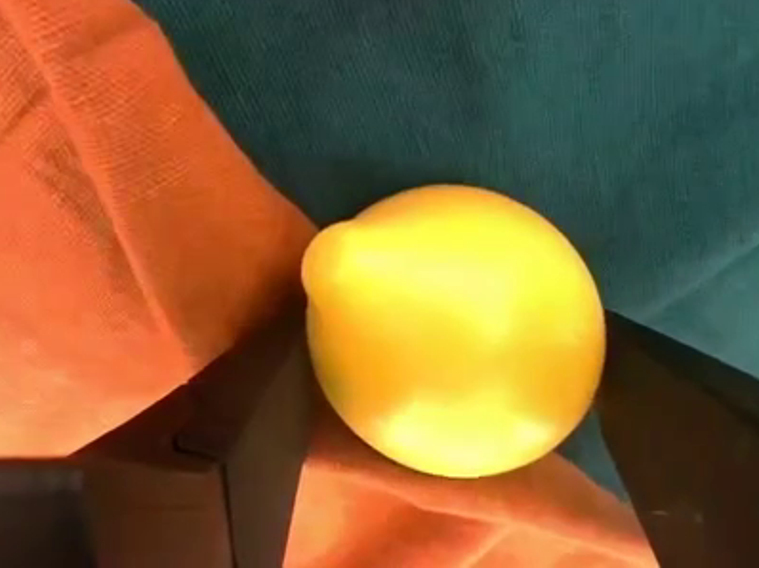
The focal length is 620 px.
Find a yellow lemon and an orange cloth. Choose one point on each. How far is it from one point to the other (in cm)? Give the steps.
Yellow lemon: at (456, 309), depth ≈ 8.6 cm
Orange cloth: at (41, 241), depth ≈ 9.4 cm
Gap across the image ≈ 6.3 cm
Depth gap = 9.4 - 8.6 = 0.8 cm
Total distance = √(gap across the image² + depth gap²) = √(6.3² + 0.8²) = 6.4 cm
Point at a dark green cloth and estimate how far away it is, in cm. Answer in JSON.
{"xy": [685, 60], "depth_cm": 9.6}
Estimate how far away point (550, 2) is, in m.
0.087
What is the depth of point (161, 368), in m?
0.112
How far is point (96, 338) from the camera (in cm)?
10.6
